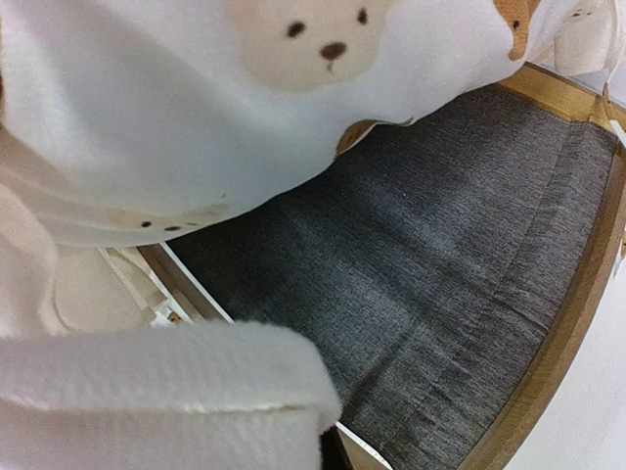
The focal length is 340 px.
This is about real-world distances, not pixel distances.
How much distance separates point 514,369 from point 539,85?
257mm

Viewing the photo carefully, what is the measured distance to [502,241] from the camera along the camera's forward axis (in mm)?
223

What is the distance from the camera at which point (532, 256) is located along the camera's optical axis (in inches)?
8.08

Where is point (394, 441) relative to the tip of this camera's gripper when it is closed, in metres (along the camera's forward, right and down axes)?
(0.097, 0.059, 0.085)

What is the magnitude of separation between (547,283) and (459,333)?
73 mm

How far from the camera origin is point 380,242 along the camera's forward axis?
261 millimetres

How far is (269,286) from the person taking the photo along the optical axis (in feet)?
0.919

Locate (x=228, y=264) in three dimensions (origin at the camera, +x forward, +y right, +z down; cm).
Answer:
(30.2, -7.2, 2.7)

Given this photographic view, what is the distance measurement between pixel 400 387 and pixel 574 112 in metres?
0.287

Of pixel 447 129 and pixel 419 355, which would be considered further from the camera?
pixel 447 129

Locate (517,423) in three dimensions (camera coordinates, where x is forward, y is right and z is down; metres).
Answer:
(0.142, 0.118, 0.105)

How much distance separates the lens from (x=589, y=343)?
14.1cm

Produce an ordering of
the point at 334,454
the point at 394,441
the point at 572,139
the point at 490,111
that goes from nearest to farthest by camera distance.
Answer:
the point at 334,454
the point at 394,441
the point at 572,139
the point at 490,111

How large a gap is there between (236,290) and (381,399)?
0.153 m

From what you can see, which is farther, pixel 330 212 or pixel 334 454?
pixel 330 212

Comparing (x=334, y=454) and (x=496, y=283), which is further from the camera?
(x=496, y=283)

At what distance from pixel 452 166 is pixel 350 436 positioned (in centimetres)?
22.8

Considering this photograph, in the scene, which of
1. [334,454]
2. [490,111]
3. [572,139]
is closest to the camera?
[334,454]

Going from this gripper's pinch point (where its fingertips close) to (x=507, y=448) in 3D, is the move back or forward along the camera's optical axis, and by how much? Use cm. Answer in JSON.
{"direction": "forward", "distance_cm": 4.4}

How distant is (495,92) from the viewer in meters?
0.280

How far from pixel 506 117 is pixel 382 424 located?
282 mm

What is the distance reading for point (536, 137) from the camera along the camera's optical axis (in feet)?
0.797

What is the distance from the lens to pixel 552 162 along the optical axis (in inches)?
8.95

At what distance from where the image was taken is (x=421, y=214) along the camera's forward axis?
258mm

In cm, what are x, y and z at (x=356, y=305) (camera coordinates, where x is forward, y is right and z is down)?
(24.8, 3.8, 5.3)

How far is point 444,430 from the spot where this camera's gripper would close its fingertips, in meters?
0.143

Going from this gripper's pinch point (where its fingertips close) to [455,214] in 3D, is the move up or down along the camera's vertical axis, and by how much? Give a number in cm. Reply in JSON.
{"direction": "up", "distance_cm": 6.8}
